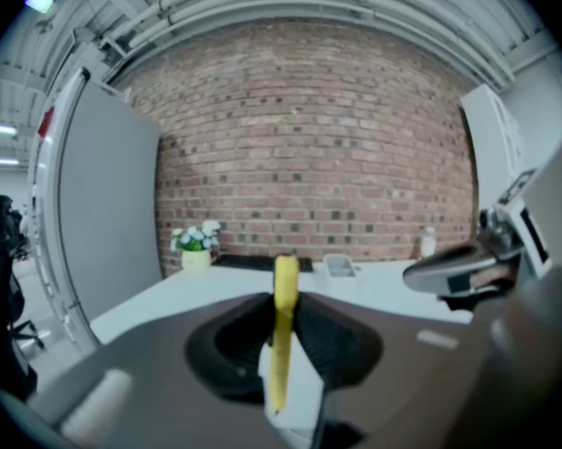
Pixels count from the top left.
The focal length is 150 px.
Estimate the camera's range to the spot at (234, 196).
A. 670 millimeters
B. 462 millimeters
A. 670 millimeters
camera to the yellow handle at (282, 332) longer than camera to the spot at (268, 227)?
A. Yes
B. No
B. No
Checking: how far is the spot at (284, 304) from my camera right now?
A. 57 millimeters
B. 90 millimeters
B. 90 millimeters
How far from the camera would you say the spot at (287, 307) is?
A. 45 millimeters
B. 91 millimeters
B. 91 millimeters
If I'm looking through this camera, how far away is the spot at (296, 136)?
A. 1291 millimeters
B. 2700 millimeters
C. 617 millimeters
C. 617 millimeters
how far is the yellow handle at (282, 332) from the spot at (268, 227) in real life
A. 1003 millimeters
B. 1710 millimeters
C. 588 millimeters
C. 588 millimeters
